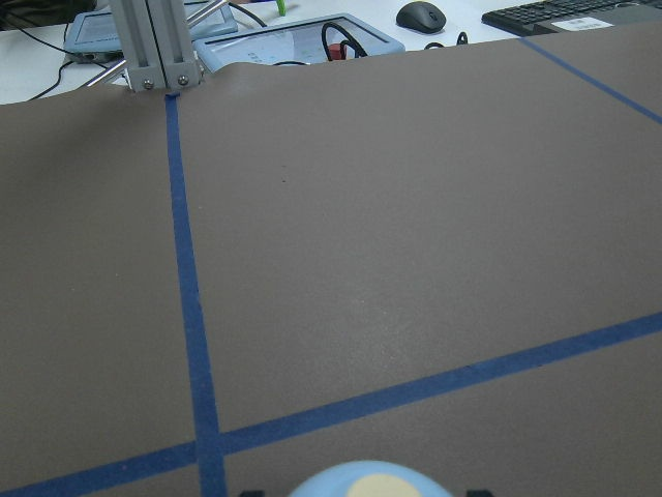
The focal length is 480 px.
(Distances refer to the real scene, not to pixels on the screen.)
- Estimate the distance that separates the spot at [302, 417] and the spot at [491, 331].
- About 10.3 cm apart.
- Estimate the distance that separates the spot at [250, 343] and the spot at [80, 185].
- About 20.0 cm apart.
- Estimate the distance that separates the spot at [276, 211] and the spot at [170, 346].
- About 11.7 cm apart.
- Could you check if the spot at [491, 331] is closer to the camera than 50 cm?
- yes
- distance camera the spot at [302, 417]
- Depth: 20.7 cm.
